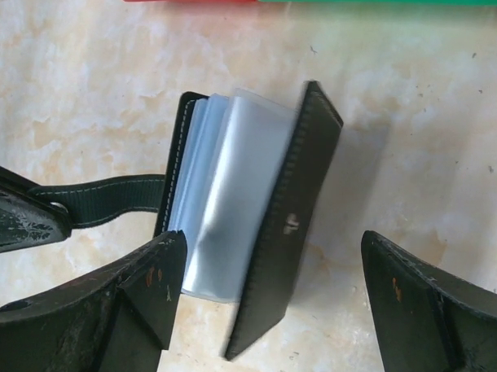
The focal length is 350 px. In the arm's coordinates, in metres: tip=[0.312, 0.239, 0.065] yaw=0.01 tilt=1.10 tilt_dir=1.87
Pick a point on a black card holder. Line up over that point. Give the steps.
Black card holder: at (279, 246)
Where the gripper would land: (298, 239)
Offset right in the picture ~ 0.007 m, after correcting for the viewing angle (in raw pixels, the point is left of the landing spot)
Offset up in the picture ~ -0.003 m
Picture right, in the arm's axes = (cos(yaw), sin(yaw)) = (cos(0.01), sin(0.01)) = (1.000, 0.010)
Picture up, in the arm's axes = (-sin(yaw), cos(yaw)) = (-0.010, 1.000)
Move = offset right * picture right + offset up * picture up = 0.007 * (1.000, 0.010) + (-0.003) * (-0.010, 1.000) = (0.007, -0.003) m
Target = tip + move = (0.312, 0.239) + (0.007, -0.003) = (0.319, 0.236) m
Distance to move = sqrt(0.007**2 + (-0.003)**2) = 0.008 m
Lined up already (within 0.02 m)? 0.008 < 0.02, so yes
